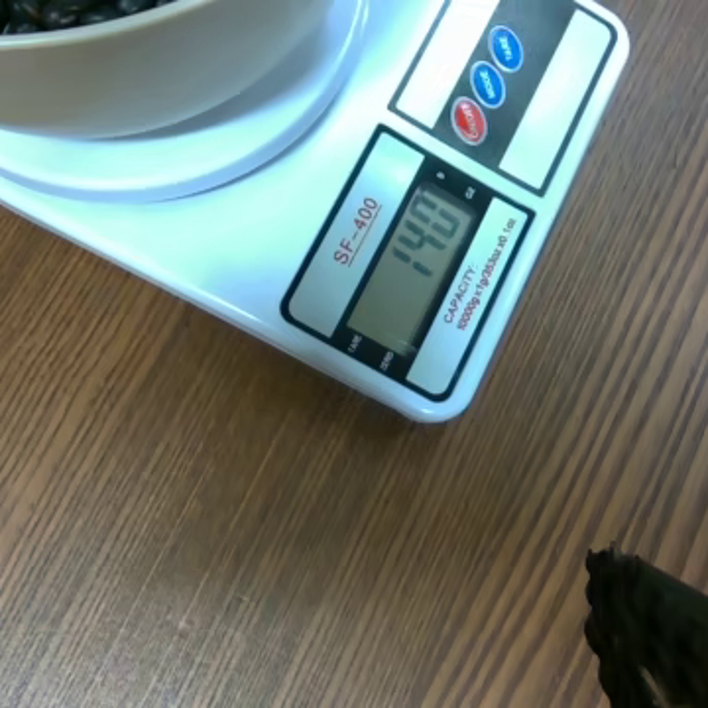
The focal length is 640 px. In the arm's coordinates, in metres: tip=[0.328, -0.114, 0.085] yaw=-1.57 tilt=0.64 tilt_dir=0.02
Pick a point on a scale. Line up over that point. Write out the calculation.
Scale: pixel (335, 209)
Where the gripper would land: (302, 527)
Gap right in the image ≈ 0.008 m
Gap up in the image ≈ 0.092 m
Image right, in the arm's axes = (cos(yaw), sin(yaw)) = (cos(-1.57), sin(-1.57)) = (0.001, -1.000)
Image up, in the arm's axes = (-sin(yaw), cos(yaw)) = (1.000, 0.001)
Move = gap right × image right + gap up × image up = 0.008 × (0.001, -1.000) + 0.092 × (1.000, 0.001) = (0.092, -0.008) m
New position = tip + move = (0.328, -0.114) + (0.092, -0.008) = (0.420, -0.122) m
Distance to move = √(0.092² + (-0.008)²) = 0.092 m
Lined up to begin with (within 0.02 m)? 0.092 ≥ 0.02, so no
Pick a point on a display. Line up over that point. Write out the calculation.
Display: pixel (413, 264)
Where the gripper would land: (302, 527)
Gap right in the image ≈ 0.032 m
Gap up in the image ≈ 0.077 m
Image right, in the arm's axes = (cos(yaw), sin(yaw)) = (cos(-1.57), sin(-1.57)) = (0.001, -1.000)
Image up, in the arm's axes = (-sin(yaw), cos(yaw)) = (1.000, 0.001)
Move = gap right × image right + gap up × image up = 0.032 × (0.001, -1.000) + 0.077 × (1.000, 0.001) = (0.077, -0.032) m
New position = tip + move = (0.328, -0.114) + (0.077, -0.032) = (0.405, -0.146) m
Distance to move = √(0.077² + (-0.032)²) = 0.083 m
Lined up to begin with (within 0.02 m)? 0.083 ≥ 0.02, so no
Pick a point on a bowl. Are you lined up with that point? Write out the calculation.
Bowl: pixel (109, 79)
Where the gripper would land: (302, 527)
Gap right in the image ≈ -0.037 m
Gap up in the image ≈ 0.087 m
Image right, in the arm's axes = (cos(yaw), sin(yaw)) = (cos(-1.57), sin(-1.57)) = (0.001, -1.000)
Image up, in the arm's axes = (-sin(yaw), cos(yaw)) = (1.000, 0.001)
Move = gap right × image right + gap up × image up = -0.037 × (0.001, -1.000) + 0.087 × (1.000, 0.001) = (0.087, 0.037) m
New position = tip + move = (0.328, -0.114) + (0.087, 0.037) = (0.415, -0.077) m
Distance to move = √(0.087² + 0.037²) = 0.095 m
Lined up (within 0.02 m)? 0.095 ≥ 0.02, so no
